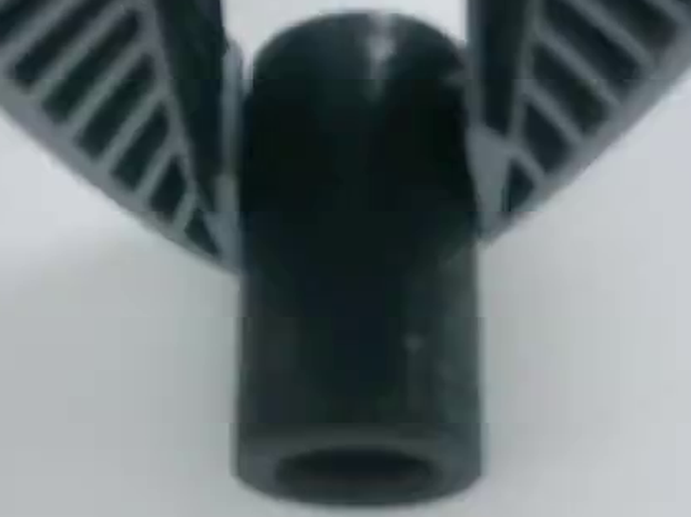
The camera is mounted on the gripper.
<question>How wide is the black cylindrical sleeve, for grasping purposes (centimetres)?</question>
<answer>2.7 cm.</answer>
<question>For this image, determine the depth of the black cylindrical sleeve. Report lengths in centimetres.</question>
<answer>8.0 cm.</answer>
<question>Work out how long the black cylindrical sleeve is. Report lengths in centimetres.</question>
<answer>6.0 cm.</answer>
